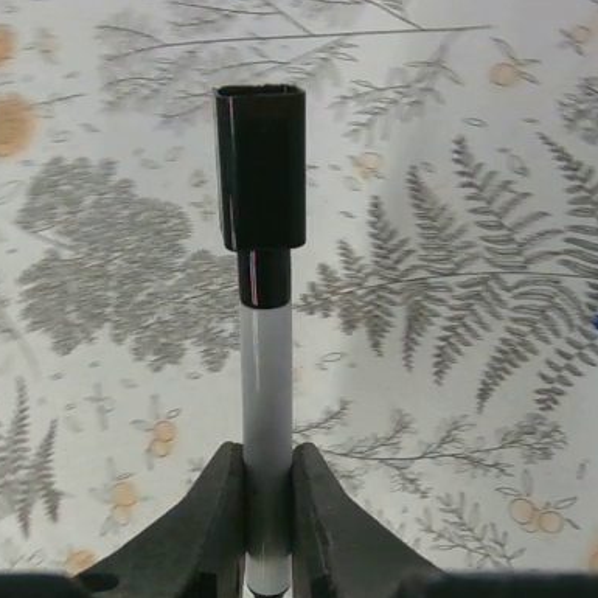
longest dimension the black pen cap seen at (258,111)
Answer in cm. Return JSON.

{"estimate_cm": 2.4}

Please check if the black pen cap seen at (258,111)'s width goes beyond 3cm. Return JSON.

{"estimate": false}

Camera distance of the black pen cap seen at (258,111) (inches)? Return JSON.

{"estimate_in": 3.9}

